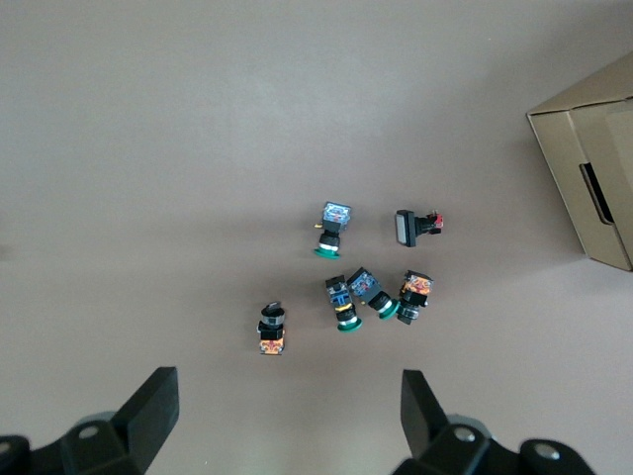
<question>Given 10 inches, is the cardboard box seen at (593,168) nearer the camera than that?</question>
<answer>nope</answer>
<question>Kindly provide the distance between the spot at pixel (465,108) and the cardboard box seen at (593,168). No need to be exact.</question>
<answer>Approximately 7 inches.</answer>
<question>Can you tell how far the spot at pixel (6,276) is from the camera? No need to be exact.</question>
<answer>Looks like 22 inches.</answer>
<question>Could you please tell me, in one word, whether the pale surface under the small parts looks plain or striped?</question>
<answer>Plain</answer>
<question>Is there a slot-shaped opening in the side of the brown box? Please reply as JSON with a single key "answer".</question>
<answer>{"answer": "yes"}</answer>
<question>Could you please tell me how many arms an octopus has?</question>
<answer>An octopus has eight arms.</answer>
<question>Which is further off, the spot at pixel (232,408) or the spot at pixel (465,108)?</question>
<answer>The spot at pixel (232,408), I'd say.</answer>
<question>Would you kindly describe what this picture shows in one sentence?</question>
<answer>Several small, mostly black parts with coloured details lie on a pale surface, with a brown cardboard box at the right and two dark gripper fingers at the bottom.</answer>
